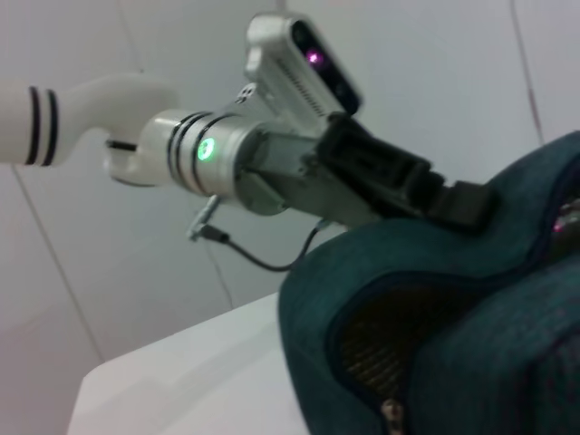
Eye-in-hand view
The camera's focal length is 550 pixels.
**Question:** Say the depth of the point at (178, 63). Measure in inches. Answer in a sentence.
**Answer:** Relative to the camera, the point at (178, 63) sits at a depth of 45.7 inches.

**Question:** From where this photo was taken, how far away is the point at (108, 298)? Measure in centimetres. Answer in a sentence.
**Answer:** The distance from the camera to the point at (108, 298) is 130.0 centimetres.

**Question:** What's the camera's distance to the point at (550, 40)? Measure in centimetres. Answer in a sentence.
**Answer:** From where the picture was taken, the point at (550, 40) is about 54.5 centimetres away.

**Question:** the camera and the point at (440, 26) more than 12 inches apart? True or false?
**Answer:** true

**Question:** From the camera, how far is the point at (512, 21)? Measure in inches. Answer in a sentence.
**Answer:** The estimated depth of the point at (512, 21) from the camera is 22.9 inches.

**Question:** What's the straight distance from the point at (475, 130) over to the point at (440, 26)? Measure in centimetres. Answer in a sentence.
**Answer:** Measured point to point, the point at (475, 130) and the point at (440, 26) are 13.8 centimetres apart.

